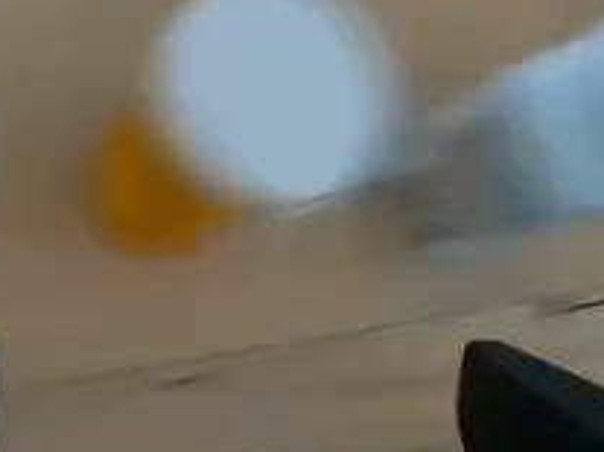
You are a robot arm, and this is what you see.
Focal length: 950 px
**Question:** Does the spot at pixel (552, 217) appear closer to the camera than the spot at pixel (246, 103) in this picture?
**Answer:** No

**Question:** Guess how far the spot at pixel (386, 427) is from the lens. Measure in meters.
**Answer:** 0.408

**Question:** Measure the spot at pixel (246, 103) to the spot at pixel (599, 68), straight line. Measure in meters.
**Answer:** 0.080

